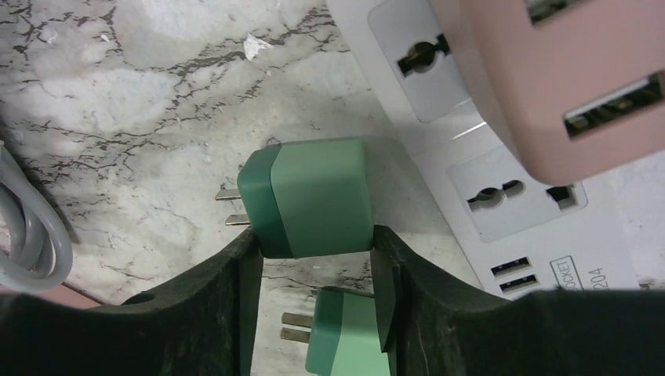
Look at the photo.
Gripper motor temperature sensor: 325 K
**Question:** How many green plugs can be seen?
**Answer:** There are two green plugs.

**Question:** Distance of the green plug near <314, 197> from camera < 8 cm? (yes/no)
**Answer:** No.

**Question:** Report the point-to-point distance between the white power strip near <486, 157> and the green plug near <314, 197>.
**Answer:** Around 5.7 cm.

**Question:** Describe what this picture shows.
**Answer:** A black gripper is at a green plug on a marbled surface, with another plug of the same colour below it, a white power strip and a pink object to the right, and a coiled grey cable to the left.

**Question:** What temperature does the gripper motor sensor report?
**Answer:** 325 K

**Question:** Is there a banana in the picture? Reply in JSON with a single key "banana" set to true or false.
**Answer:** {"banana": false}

